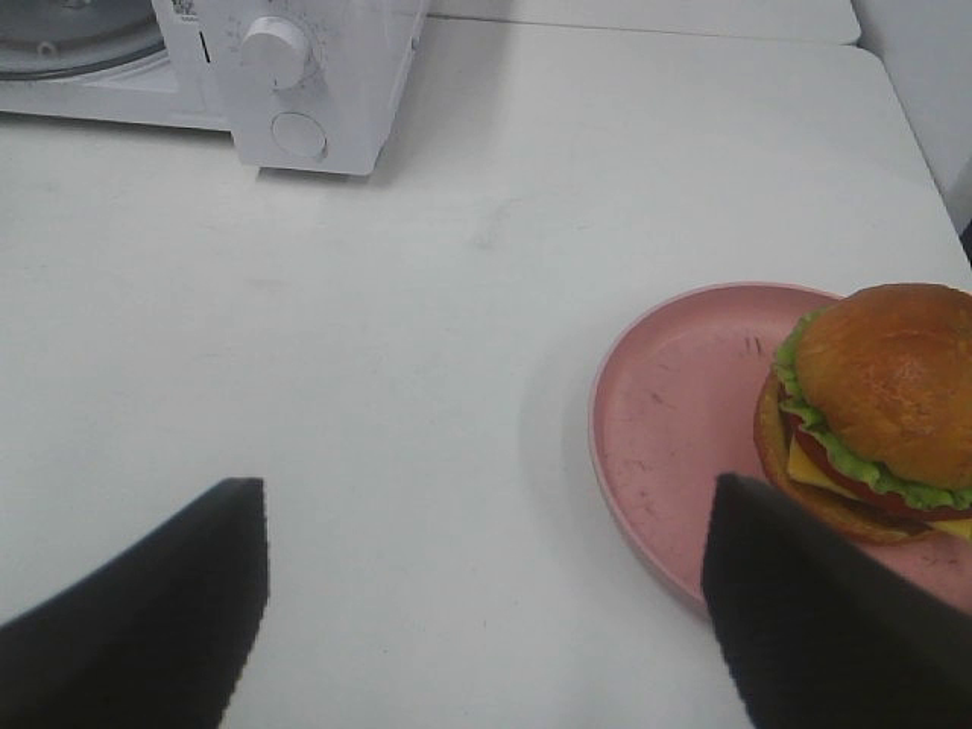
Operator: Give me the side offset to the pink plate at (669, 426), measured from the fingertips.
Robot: 10.3 centimetres to the right
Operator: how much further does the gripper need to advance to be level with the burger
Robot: 16.7 centimetres
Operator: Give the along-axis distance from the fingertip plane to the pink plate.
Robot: 25.8 centimetres
